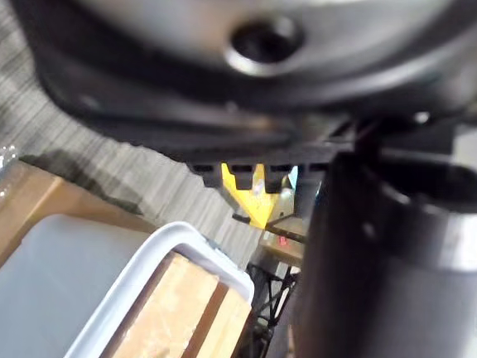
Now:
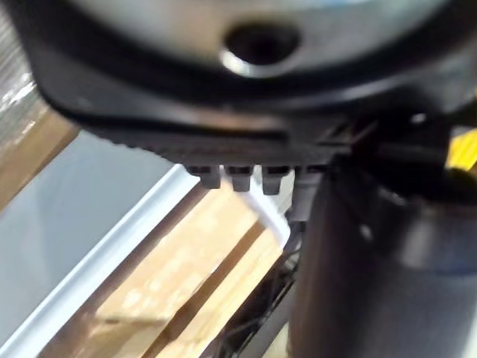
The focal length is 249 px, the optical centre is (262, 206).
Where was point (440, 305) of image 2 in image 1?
moved
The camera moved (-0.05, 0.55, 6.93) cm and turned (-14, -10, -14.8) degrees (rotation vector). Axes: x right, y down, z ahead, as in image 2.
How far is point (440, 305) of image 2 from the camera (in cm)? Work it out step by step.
Match in image 1: it moved, so can't triangulate
Depth ≈ 4.7 cm
